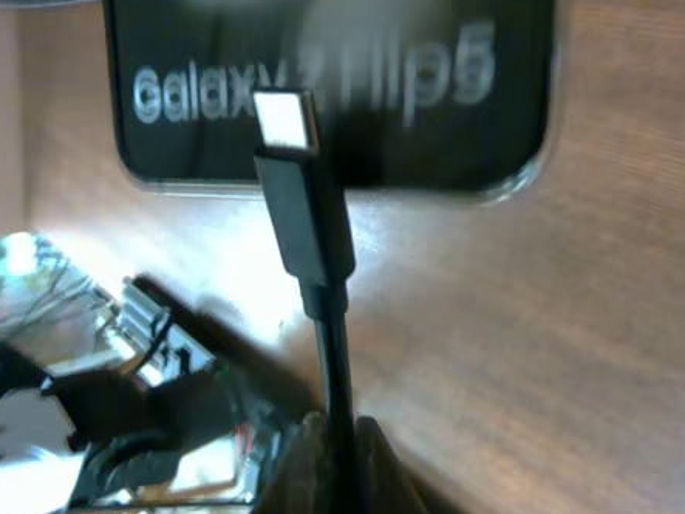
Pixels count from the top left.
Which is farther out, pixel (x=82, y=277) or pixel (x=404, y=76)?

pixel (x=82, y=277)

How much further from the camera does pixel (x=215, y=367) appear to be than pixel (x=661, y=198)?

20.6 centimeters

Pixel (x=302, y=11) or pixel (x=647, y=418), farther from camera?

pixel (x=647, y=418)

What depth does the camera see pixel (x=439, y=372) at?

32.3 centimeters

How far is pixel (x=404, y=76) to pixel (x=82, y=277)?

284.2 centimeters

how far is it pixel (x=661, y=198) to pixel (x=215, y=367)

35.1 centimeters

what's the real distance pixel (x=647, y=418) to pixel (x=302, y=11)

26.5 centimeters

